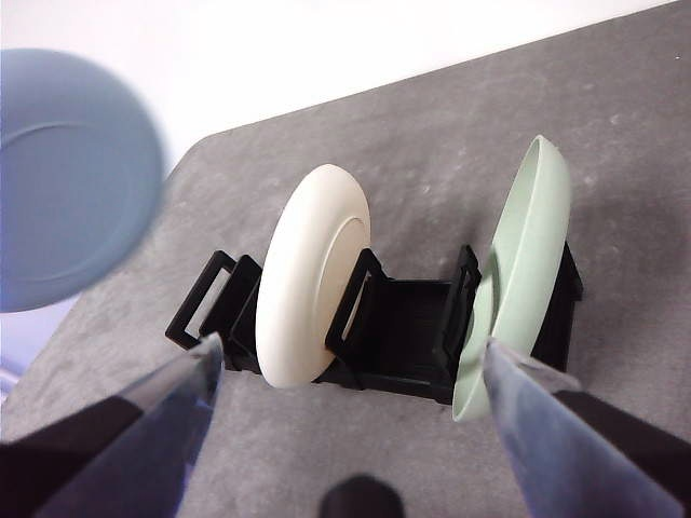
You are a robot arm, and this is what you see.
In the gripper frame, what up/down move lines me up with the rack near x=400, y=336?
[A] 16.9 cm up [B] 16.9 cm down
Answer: B
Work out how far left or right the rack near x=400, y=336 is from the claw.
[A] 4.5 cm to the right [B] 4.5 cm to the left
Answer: A
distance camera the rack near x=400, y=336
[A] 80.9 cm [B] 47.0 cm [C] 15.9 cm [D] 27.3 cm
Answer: B
